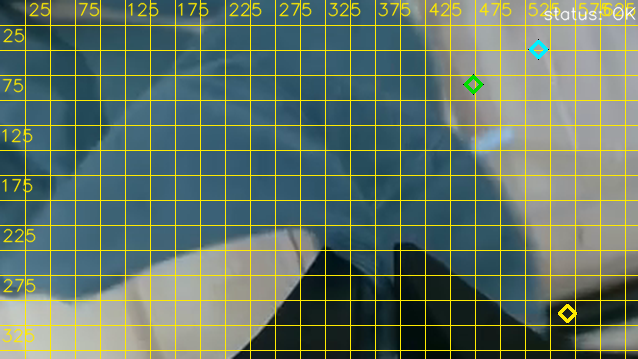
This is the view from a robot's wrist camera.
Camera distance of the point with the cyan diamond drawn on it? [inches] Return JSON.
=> {"result_in": 12.4}
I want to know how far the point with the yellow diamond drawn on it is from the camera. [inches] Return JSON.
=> {"result_in": 12.2}
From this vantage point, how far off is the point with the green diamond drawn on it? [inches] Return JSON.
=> {"result_in": 12.5}
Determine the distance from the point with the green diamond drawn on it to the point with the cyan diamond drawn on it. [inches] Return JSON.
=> {"result_in": 1.7}
